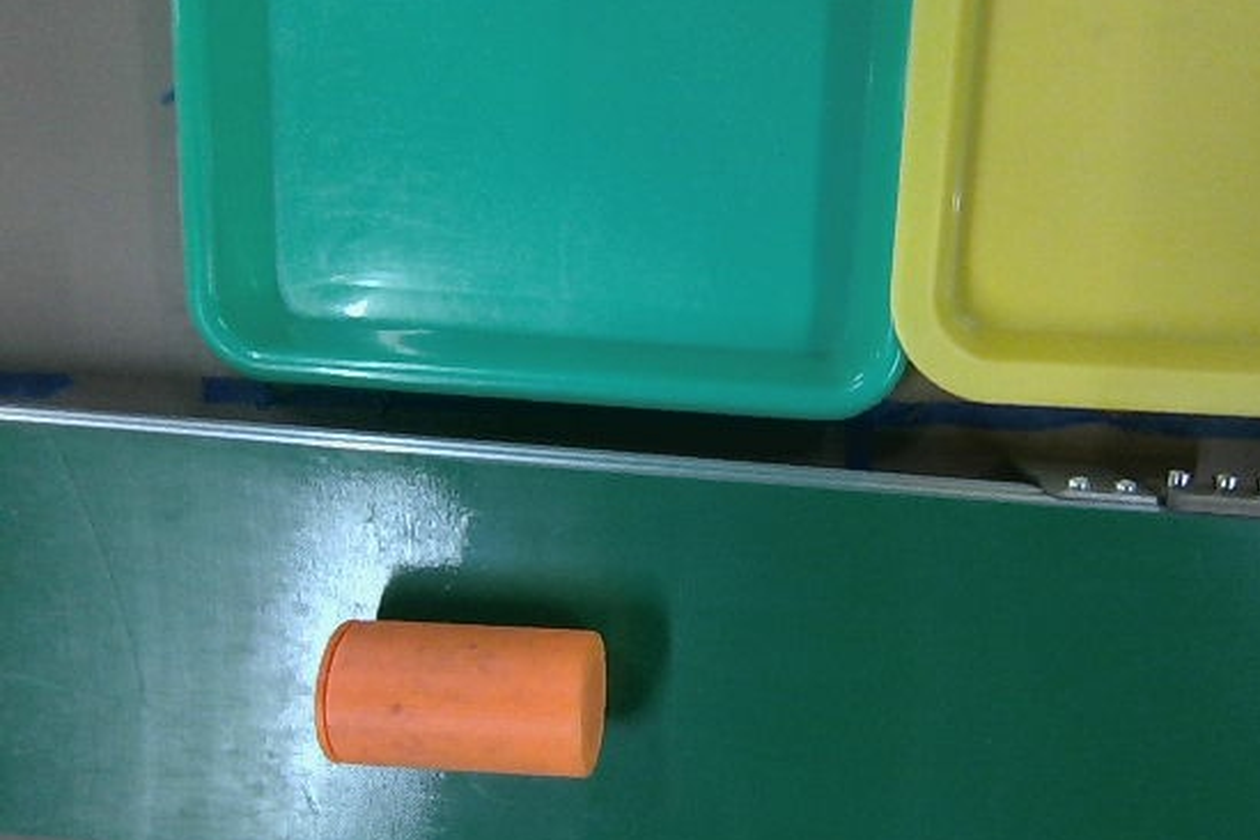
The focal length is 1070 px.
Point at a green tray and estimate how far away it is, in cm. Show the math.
Location: (542, 196)
Edges: (184, 204), (893, 204)
Apparent span = 893 - 184 = 709 px
Real span: about 24.2 cm
Distance = focal length * real span / apparent span = 1070 * 24.2 / 709 = 36.5 cm
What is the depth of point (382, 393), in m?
0.401
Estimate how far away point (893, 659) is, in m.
0.343
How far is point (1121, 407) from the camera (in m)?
0.361
